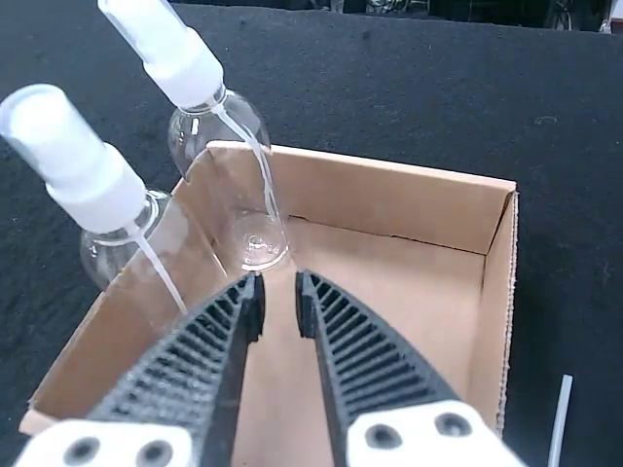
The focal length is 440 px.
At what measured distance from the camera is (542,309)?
0.673 feet

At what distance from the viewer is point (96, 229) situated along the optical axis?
0.466 feet

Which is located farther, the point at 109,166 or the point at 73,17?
the point at 73,17

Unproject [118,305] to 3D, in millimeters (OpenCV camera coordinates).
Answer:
(-79, 33, 186)

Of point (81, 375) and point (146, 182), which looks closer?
point (81, 375)

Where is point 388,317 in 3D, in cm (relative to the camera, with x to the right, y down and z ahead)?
(3.9, 4.3, 21.2)

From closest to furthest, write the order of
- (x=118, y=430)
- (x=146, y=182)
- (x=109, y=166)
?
(x=118, y=430), (x=109, y=166), (x=146, y=182)

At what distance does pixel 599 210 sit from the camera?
0.763 feet

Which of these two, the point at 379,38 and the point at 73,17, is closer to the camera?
the point at 379,38

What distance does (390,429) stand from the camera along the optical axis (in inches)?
3.05

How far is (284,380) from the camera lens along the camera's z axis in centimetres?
20.1

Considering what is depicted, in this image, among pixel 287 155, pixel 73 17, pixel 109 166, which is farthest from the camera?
pixel 73 17

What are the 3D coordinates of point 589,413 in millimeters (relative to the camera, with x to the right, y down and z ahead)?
(113, 75, 177)

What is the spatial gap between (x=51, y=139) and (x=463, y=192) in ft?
0.52

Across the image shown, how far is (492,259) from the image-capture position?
0.21 m

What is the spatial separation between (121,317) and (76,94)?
0.26m

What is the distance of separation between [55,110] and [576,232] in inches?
9.23

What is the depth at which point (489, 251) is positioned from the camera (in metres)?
0.21

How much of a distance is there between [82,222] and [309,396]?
119 mm

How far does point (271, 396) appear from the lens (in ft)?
0.65

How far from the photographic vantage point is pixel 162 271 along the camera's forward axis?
0.16m

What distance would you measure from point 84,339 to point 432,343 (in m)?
0.15

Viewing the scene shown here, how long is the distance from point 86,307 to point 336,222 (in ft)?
0.47
